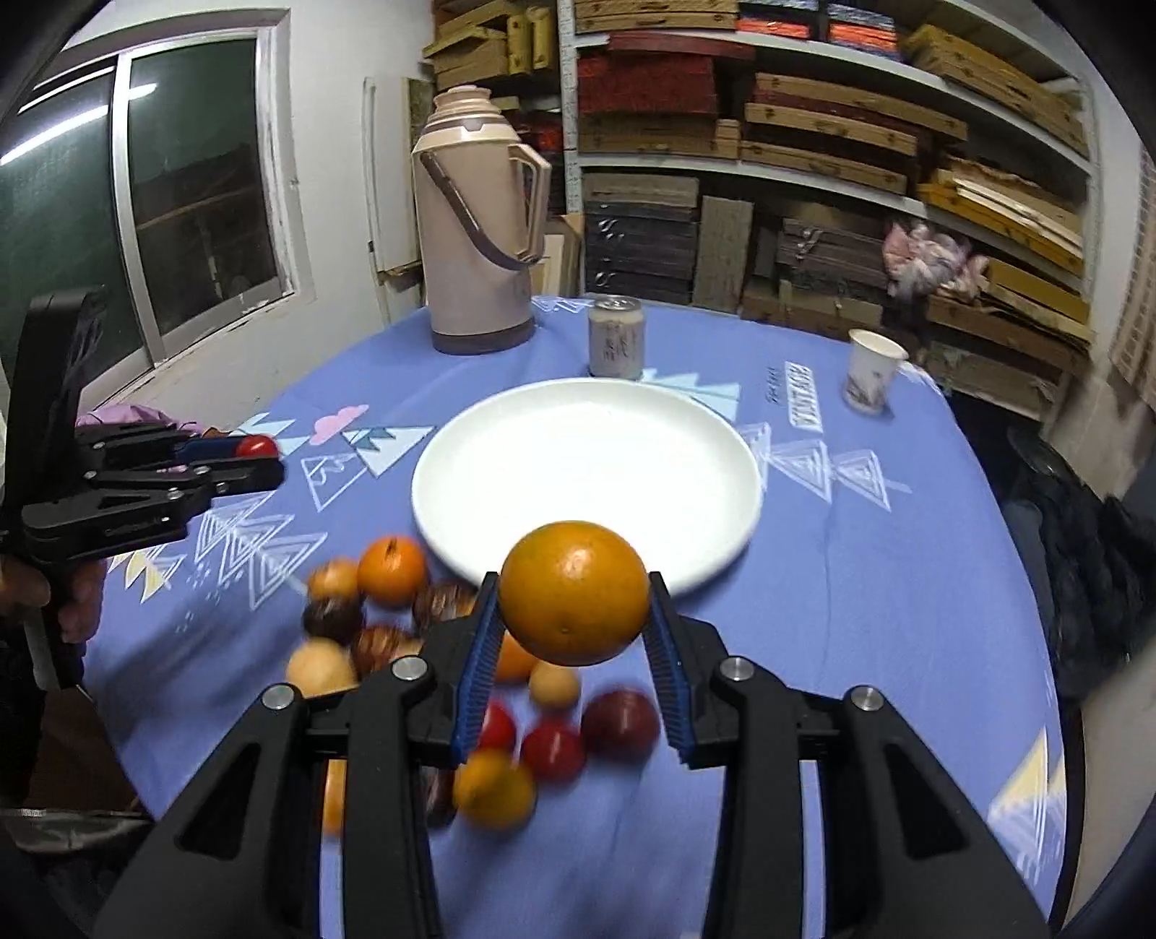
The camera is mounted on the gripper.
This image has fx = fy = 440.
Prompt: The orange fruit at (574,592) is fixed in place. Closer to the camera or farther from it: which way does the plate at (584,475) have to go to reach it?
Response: closer

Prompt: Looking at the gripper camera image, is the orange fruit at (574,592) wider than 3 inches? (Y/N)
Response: N

